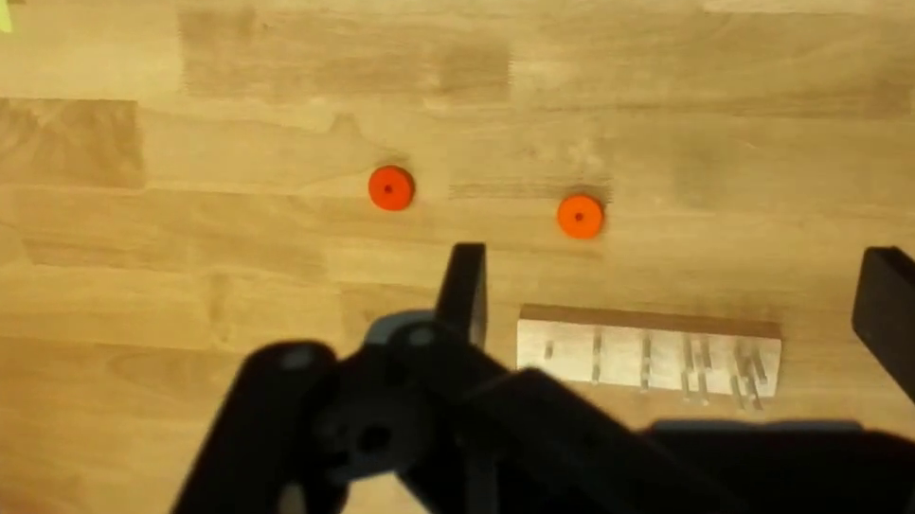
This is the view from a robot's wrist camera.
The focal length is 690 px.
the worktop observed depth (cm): 51.4
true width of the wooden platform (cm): 6.7
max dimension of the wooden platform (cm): 21.6
